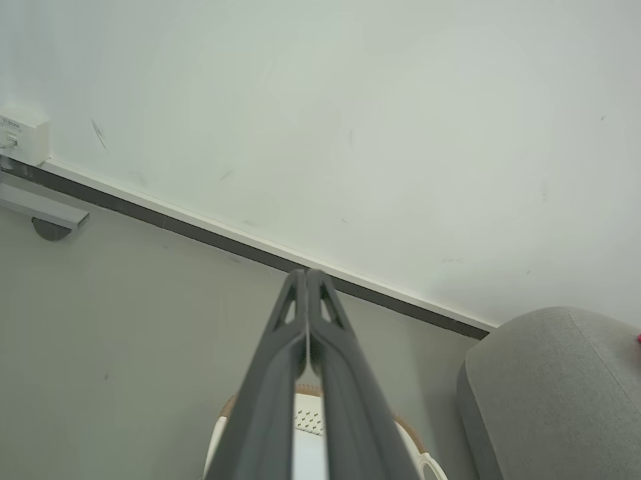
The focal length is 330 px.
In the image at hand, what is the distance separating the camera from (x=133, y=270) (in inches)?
25.41

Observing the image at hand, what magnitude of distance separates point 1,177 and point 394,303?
91.3 centimetres

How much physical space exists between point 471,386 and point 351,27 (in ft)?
2.282

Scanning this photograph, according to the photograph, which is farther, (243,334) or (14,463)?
(243,334)

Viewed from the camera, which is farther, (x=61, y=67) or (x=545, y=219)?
(x=545, y=219)

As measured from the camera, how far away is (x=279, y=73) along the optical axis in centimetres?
58.1

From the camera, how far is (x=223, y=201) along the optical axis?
2.386ft

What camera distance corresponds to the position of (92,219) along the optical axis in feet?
2.273

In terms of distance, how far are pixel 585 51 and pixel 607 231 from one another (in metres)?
0.414

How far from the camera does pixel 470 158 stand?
67.0 cm

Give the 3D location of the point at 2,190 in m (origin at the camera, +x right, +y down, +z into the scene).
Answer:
(-0.586, -0.093, 0.549)

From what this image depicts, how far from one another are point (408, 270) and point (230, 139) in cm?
52.4

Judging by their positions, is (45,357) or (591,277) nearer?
(45,357)

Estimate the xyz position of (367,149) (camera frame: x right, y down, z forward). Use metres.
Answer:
(0.092, -0.179, 0.661)

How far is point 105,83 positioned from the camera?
0.585 meters

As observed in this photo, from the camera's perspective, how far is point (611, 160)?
0.669 meters

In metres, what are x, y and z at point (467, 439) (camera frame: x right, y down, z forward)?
(0.311, 0.424, 0.683)

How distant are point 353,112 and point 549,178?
0.429 meters

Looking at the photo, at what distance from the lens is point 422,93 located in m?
0.603

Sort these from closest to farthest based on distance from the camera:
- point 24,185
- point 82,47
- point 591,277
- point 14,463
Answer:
point 14,463 → point 82,47 → point 24,185 → point 591,277

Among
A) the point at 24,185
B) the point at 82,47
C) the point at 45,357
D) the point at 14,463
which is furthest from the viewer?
the point at 24,185

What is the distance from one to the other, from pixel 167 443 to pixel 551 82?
862 millimetres

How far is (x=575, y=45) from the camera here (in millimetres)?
558
